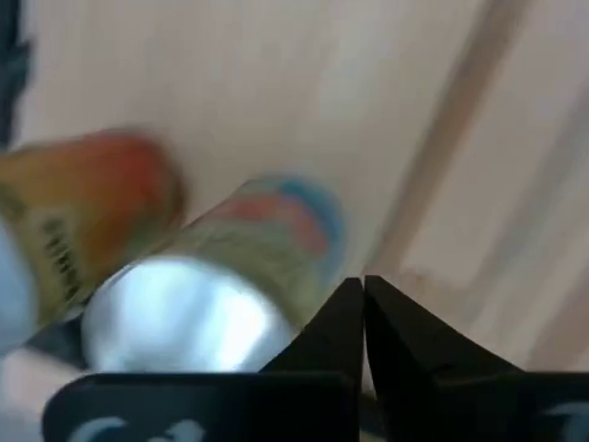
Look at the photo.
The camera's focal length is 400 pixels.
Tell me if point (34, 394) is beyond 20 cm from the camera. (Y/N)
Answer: Y
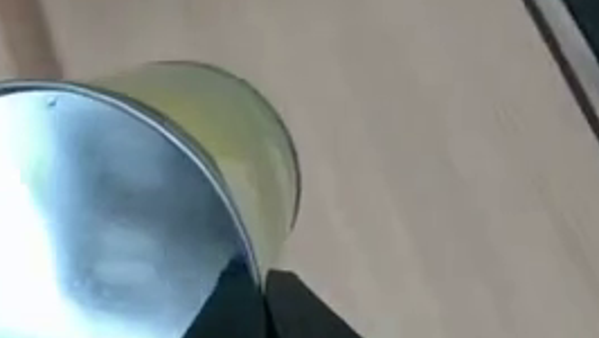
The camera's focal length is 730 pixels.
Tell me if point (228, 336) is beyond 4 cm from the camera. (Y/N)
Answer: Y
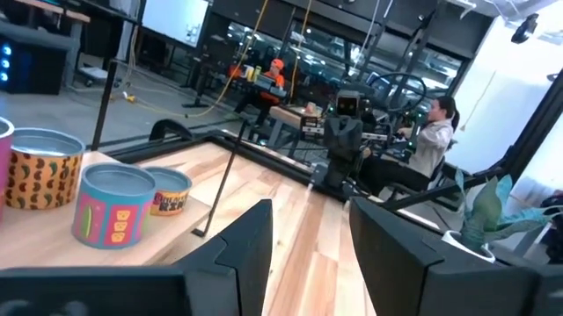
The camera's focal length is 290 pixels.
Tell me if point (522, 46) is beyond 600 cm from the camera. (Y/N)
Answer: N
